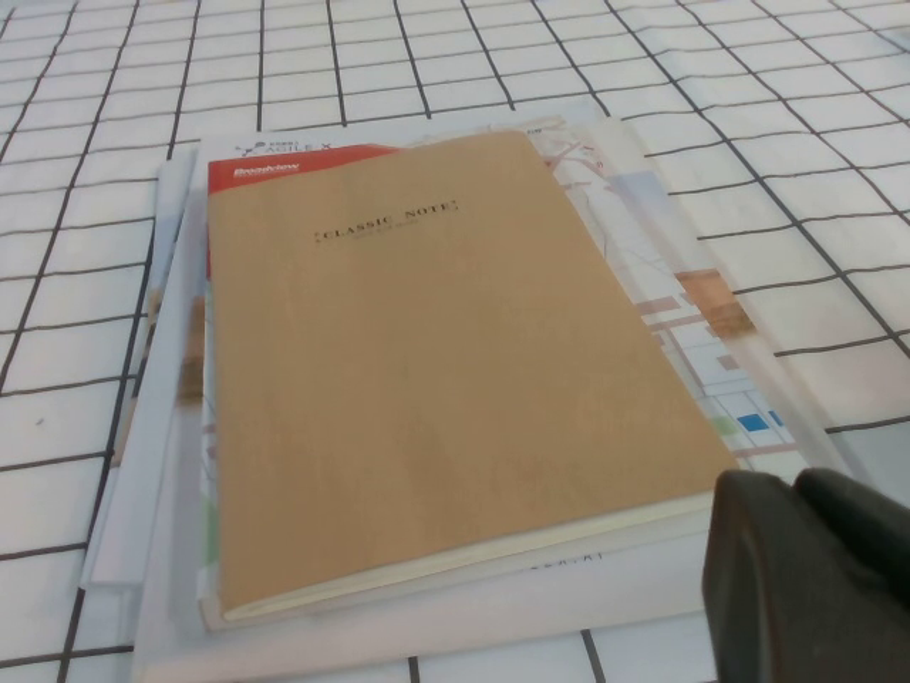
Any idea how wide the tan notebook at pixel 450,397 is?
138 millimetres

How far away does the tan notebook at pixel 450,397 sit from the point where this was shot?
263 millimetres

